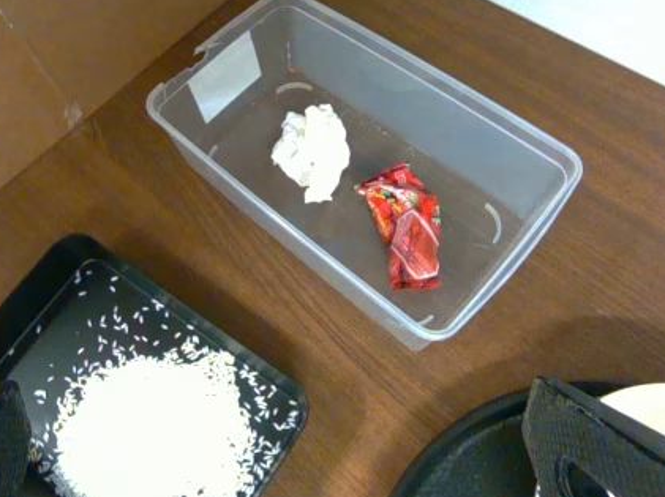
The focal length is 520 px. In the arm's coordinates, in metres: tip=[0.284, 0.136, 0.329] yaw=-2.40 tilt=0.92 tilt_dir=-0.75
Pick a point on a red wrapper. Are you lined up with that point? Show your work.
Red wrapper: pixel (403, 205)
Spot straight below the gripper: (326, 462)
Gap right in the picture ≈ 0.074 m
Gap up in the picture ≈ 0.204 m
Picture right, in the arm's axes = (cos(yaw), sin(yaw)) = (cos(-2.40), sin(-2.40)) = (-0.737, -0.675)
Picture up, in the arm's axes = (-sin(yaw), cos(yaw)) = (0.675, -0.737)
Move = gap right × picture right + gap up × picture up = 0.074 × (-0.737, -0.675) + 0.204 × (0.675, -0.737) = (0.083, -0.200) m
Goal = tip + move = (0.284, 0.136) + (0.083, -0.200) = (0.367, -0.064) m
Distance to move = √(0.083² + (-0.200)²) = 0.217 m
Lined up (within 0.02 m)? 0.217 ≥ 0.02, so no
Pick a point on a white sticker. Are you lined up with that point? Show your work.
White sticker: pixel (232, 71)
Spot straight below the gripper: (326, 462)
Gap right in the picture ≈ -0.079 m
Gap up in the picture ≈ 0.346 m
Picture right, in the arm's axes = (cos(yaw), sin(yaw)) = (cos(-2.40), sin(-2.40)) = (-0.737, -0.675)
Picture up, in the arm's axes = (-sin(yaw), cos(yaw)) = (0.675, -0.737)
Move = gap right × picture right + gap up × picture up = -0.079 × (-0.737, -0.675) + 0.346 × (0.675, -0.737) = (0.292, -0.202) m
Goal = tip + move = (0.284, 0.136) + (0.292, -0.202) = (0.576, -0.066) m
Distance to move = √(0.292² + (-0.202)²) = 0.355 m
Lined up (within 0.02 m)? 0.355 ≥ 0.02, so no
